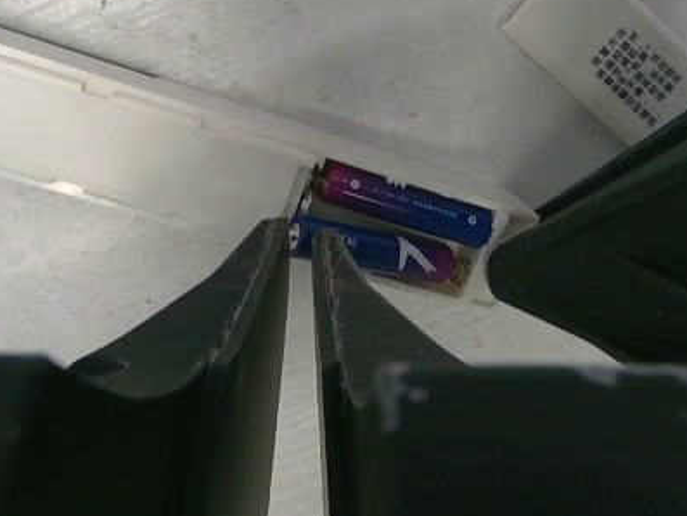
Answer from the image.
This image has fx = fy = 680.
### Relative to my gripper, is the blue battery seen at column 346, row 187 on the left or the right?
Right.

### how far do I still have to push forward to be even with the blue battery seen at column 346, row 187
1.4cm.

